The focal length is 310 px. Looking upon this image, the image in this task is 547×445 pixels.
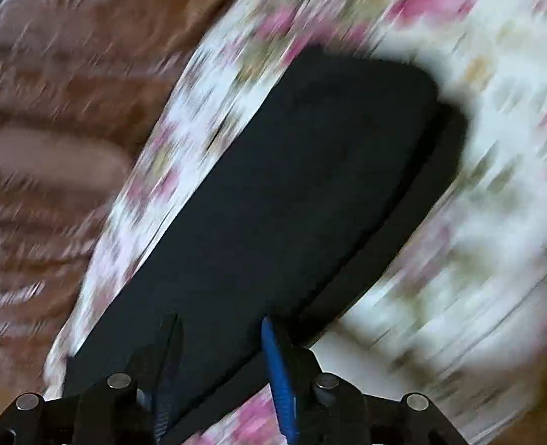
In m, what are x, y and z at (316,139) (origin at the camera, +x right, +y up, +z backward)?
(0.025, 0.046, -0.168)

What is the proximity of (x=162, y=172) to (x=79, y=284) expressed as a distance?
20.24 inches

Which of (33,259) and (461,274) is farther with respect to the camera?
(33,259)

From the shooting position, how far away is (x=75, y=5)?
12.30 inches

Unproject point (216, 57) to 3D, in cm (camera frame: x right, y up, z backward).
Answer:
(-6.7, 21.9, -36.2)

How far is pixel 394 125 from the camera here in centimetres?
13.5

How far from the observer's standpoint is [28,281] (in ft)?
1.93

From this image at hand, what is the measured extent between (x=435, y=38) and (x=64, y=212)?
68.6 centimetres

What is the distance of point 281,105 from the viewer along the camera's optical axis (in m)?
0.20

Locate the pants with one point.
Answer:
[278,200]

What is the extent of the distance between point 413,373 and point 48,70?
0.60 metres

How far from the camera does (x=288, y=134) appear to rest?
18.7cm

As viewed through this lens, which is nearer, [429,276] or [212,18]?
[429,276]

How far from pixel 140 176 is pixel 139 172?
0.01m

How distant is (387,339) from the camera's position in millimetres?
115

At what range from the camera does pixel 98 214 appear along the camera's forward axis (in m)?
0.60

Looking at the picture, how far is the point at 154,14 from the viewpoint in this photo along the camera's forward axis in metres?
0.39

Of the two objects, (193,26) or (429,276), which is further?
(193,26)
